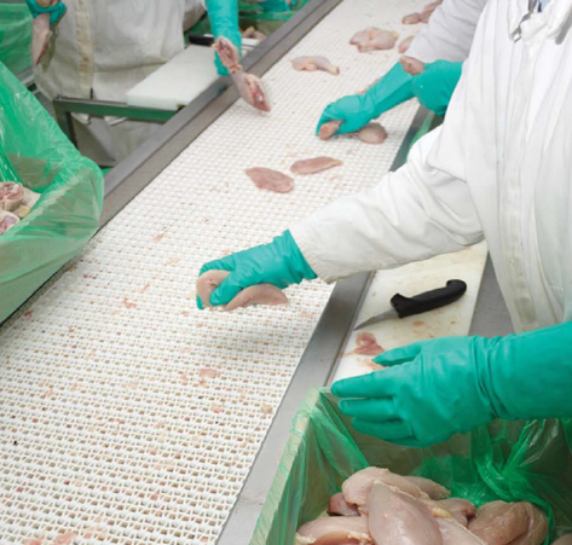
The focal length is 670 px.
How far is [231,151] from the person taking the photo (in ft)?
6.79

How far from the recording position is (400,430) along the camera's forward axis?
1023 mm

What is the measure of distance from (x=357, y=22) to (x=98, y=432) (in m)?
2.54

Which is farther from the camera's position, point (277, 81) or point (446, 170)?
point (277, 81)

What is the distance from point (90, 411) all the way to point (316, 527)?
47 cm

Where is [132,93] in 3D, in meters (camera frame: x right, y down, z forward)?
(-0.58, -0.68, 2.55)

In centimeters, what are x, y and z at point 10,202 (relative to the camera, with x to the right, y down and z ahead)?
(-66, -17, 163)

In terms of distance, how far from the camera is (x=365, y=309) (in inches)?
58.4

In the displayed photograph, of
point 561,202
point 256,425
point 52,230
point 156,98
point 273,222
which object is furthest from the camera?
point 156,98

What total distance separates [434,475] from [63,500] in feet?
2.06

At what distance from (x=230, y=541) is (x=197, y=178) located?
1.17m

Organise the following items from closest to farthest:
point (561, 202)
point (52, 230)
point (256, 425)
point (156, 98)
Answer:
point (561, 202) < point (256, 425) < point (52, 230) < point (156, 98)

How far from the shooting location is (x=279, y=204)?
5.94ft

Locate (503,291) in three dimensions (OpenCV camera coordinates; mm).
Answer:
(400, 36, 1210)

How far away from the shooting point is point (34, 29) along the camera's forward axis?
9.11 ft

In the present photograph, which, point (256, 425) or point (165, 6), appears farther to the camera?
point (165, 6)

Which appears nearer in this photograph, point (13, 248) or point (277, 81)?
point (13, 248)

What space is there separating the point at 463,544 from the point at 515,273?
1.48 ft

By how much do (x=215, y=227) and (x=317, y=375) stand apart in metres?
0.58

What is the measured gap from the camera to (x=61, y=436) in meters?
1.17

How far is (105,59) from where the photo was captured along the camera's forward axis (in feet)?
11.4

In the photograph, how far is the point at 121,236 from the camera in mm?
1695

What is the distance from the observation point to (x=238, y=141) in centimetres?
213
